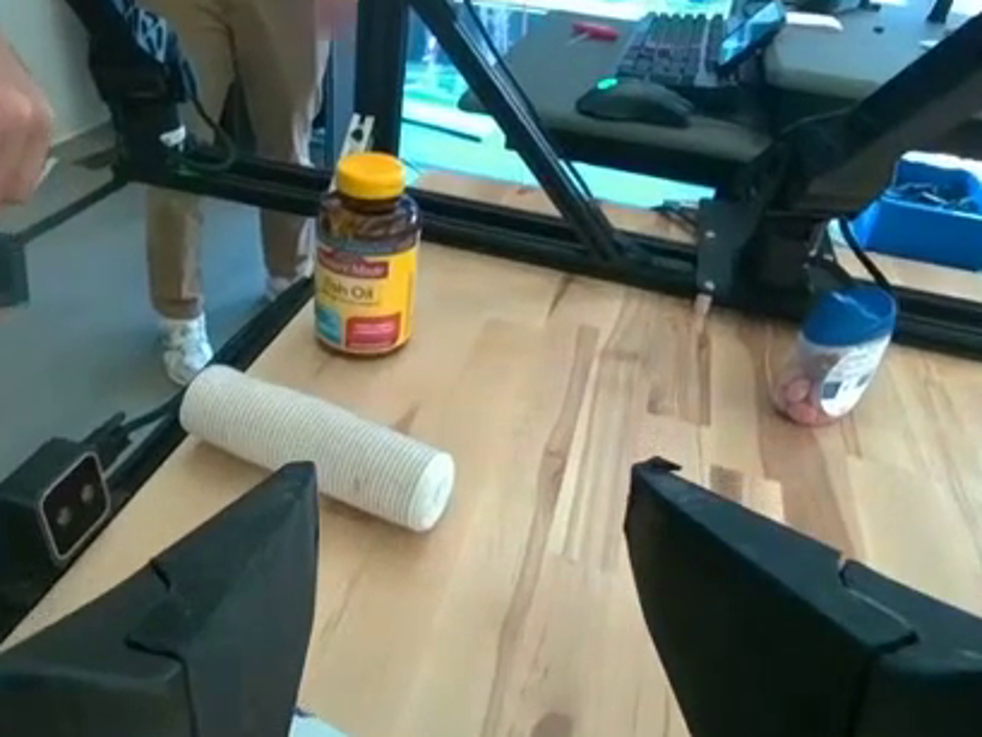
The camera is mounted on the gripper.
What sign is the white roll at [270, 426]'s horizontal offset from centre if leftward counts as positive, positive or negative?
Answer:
Positive.
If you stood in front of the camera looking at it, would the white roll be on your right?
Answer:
Yes.
